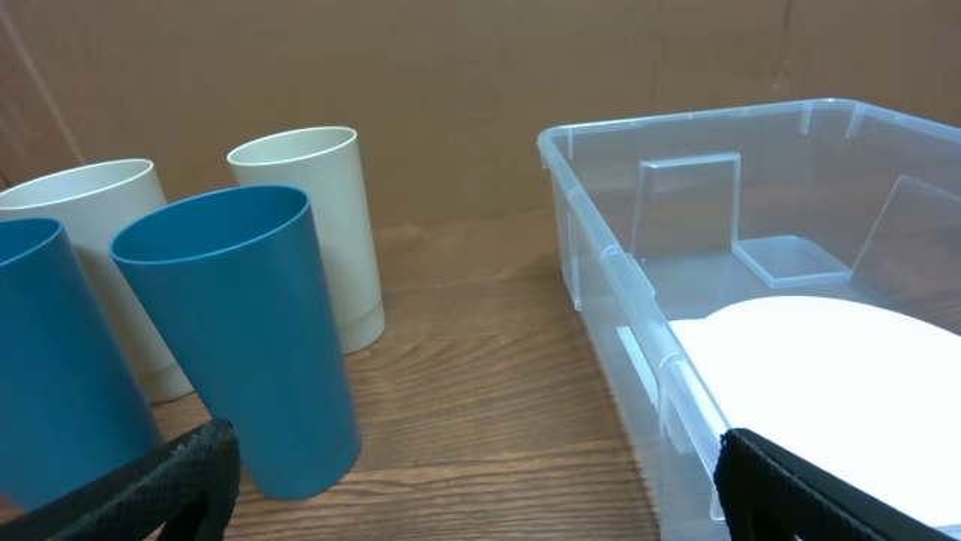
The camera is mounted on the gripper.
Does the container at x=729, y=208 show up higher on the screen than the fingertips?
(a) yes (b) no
a
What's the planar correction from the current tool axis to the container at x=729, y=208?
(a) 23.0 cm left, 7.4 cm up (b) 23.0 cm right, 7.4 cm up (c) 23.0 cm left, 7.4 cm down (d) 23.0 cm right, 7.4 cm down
d
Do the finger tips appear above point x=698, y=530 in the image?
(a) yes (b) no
a
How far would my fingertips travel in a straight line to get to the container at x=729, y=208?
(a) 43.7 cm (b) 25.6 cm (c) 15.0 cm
a
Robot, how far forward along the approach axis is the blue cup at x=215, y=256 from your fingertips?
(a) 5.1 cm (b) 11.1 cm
b
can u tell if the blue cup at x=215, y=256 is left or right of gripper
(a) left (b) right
a
